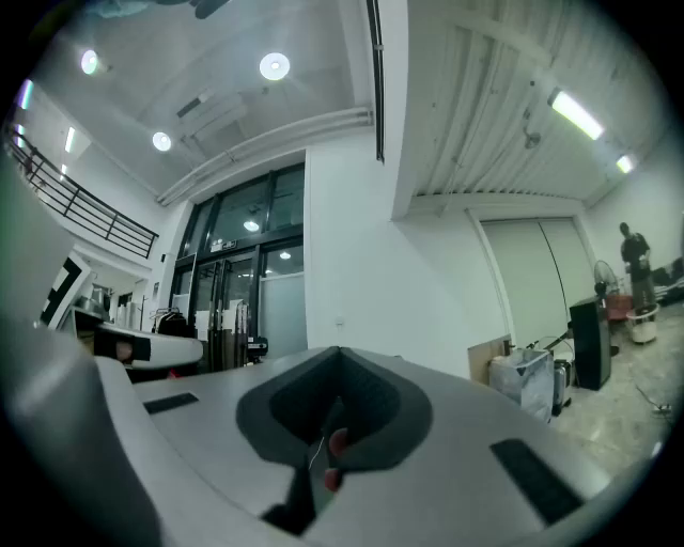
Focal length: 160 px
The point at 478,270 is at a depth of 156 cm.
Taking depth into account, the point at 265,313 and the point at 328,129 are 360 cm apart.
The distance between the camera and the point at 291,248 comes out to 253 cm.
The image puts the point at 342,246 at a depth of 194 cm.
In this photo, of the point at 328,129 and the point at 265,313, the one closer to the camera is the point at 265,313.
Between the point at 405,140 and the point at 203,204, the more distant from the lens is the point at 203,204.
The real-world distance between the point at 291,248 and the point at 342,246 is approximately 102 cm.
